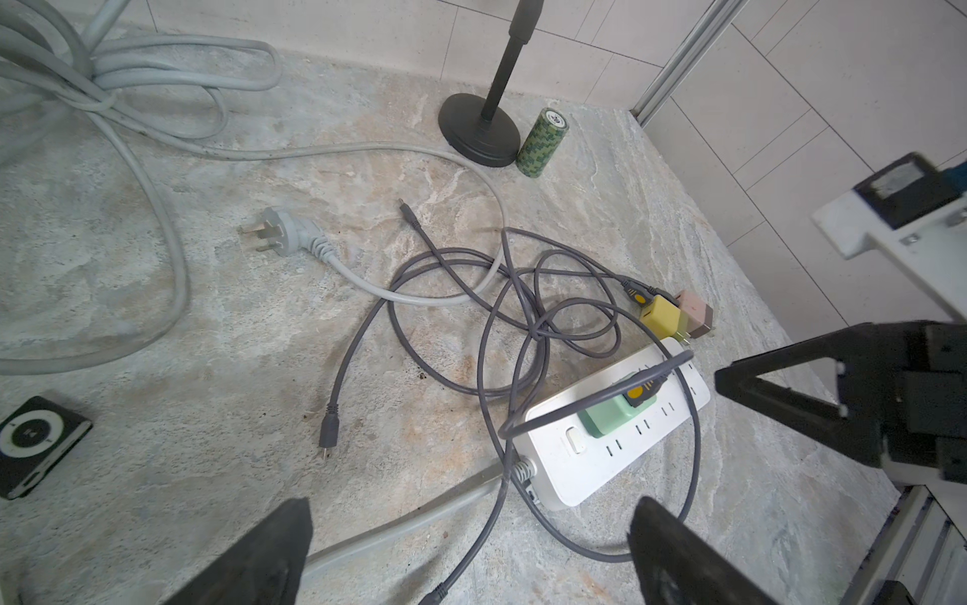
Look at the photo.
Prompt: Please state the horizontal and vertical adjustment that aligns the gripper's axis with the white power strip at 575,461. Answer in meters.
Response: 0.081 m to the right; 0.119 m down.

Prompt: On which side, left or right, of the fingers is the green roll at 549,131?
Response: Right.

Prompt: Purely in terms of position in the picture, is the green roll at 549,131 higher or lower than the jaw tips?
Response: Higher.

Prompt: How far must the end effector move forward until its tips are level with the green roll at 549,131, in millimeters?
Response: 386 mm.

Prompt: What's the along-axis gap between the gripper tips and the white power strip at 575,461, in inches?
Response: 4.7 in.

